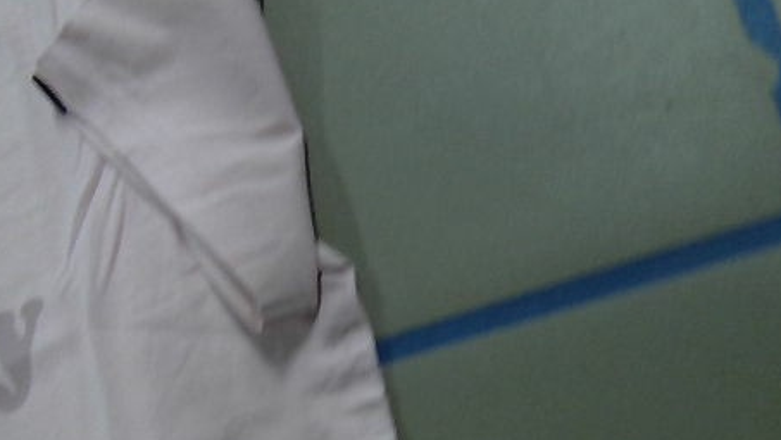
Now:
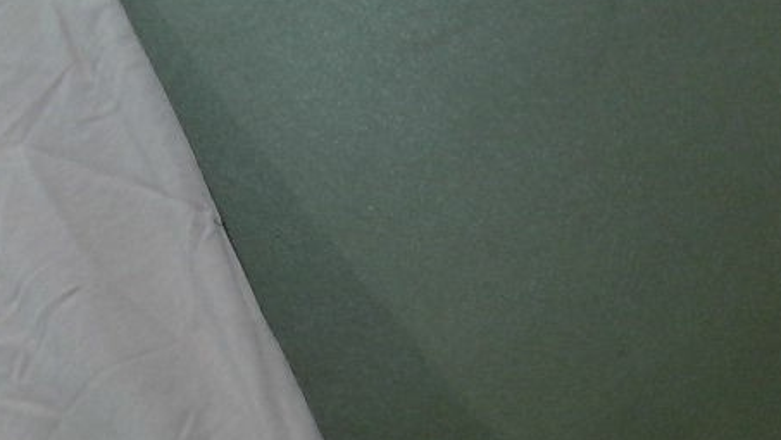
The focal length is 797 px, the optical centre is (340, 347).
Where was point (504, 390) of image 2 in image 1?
out of view
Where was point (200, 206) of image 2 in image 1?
out of view
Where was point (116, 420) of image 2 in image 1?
out of view
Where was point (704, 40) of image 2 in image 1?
out of view
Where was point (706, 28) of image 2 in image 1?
out of view
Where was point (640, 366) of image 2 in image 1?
out of view
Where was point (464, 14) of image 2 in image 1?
out of view
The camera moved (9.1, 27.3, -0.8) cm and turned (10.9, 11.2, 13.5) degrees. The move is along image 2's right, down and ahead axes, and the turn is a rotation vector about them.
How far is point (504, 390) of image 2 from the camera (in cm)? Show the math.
Same point in image 1: out of view, so can't triangulate
Depth by eye ≈ 19.8 cm
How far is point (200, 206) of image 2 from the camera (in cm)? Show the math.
Same point in image 1: out of view, so can't triangulate
Depth by eye ≈ 22.8 cm
